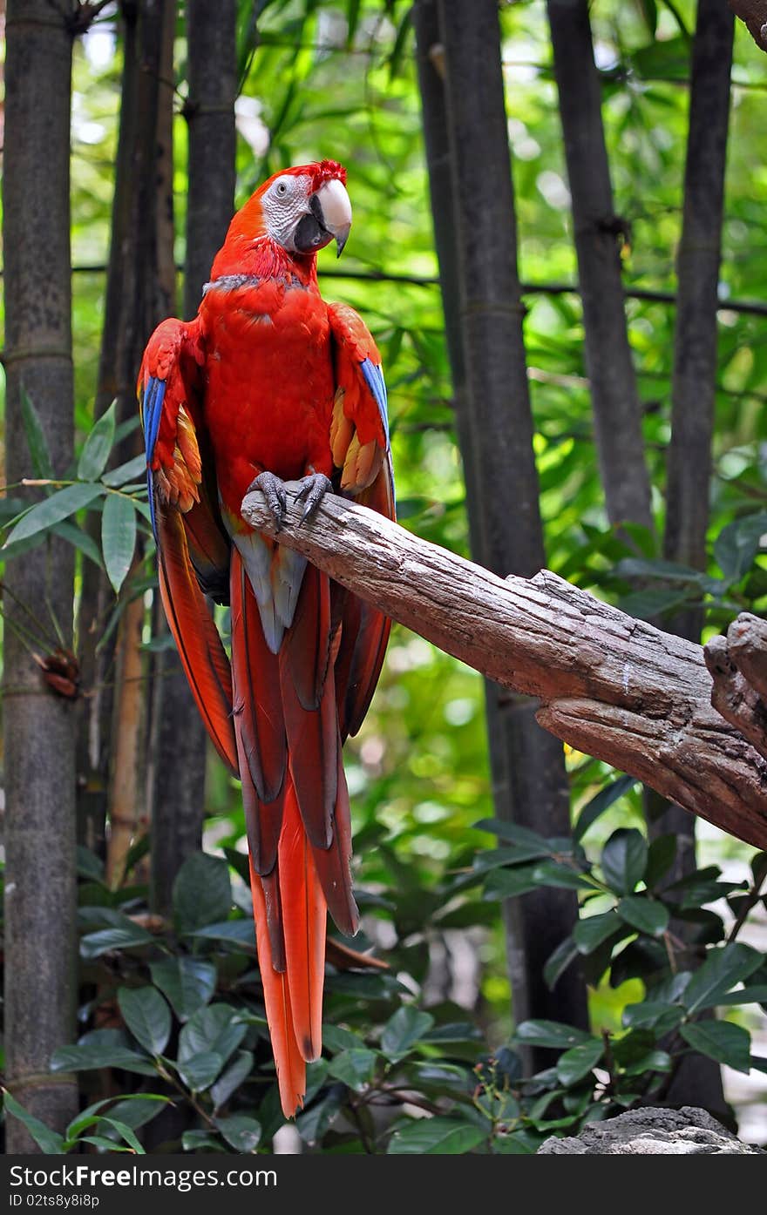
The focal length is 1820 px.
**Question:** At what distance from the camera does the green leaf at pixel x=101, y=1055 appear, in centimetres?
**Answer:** 180 cm

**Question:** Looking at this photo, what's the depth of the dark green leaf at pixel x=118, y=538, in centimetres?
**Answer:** 173 cm

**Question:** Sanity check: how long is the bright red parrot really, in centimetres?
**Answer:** 88 cm

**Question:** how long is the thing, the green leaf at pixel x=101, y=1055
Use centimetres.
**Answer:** 10 cm

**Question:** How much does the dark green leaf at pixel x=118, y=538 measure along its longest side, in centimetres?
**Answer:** 9 cm

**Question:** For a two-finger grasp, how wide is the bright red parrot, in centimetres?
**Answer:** 22 cm

